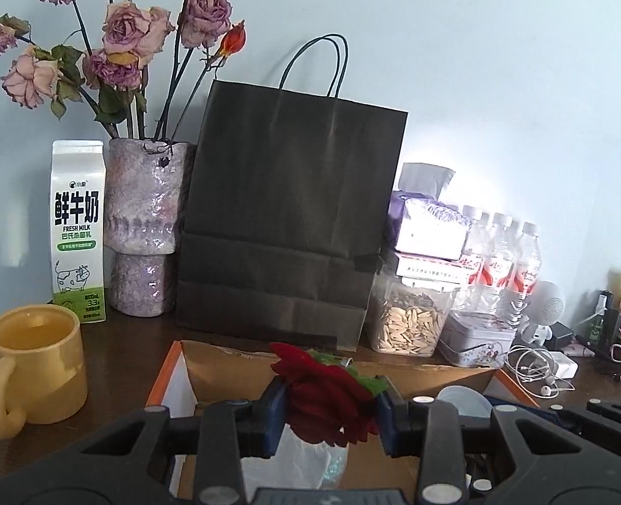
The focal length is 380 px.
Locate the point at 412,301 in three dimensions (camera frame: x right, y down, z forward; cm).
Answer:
(13.9, 6.6, 50.7)

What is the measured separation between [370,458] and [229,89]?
449 millimetres

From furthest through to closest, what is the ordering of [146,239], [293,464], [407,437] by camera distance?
[146,239]
[293,464]
[407,437]

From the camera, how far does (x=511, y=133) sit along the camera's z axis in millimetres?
577

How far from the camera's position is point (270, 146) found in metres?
0.468

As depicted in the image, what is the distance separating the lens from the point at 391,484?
0.892 feet

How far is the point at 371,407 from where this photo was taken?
0.405ft

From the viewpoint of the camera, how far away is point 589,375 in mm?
535

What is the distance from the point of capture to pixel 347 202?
48.0cm

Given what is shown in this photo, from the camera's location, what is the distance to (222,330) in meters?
0.504

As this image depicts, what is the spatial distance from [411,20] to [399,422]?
0.621m

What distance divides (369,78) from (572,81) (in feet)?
1.366

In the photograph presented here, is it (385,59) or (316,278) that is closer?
(316,278)

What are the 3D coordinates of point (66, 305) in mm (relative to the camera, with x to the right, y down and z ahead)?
(-317, 60, 417)

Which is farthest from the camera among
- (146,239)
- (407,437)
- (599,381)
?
(599,381)

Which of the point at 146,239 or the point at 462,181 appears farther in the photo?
the point at 462,181

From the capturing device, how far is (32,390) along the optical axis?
0.238m

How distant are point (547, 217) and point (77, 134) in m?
0.848

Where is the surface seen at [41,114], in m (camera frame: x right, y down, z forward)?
(-0.478, -0.258, 0.519)

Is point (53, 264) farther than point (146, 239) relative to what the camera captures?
No

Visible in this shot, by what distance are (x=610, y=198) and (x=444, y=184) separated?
1.586ft

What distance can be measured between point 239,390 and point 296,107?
0.341m

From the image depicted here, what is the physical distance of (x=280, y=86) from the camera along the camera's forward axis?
0.522 metres
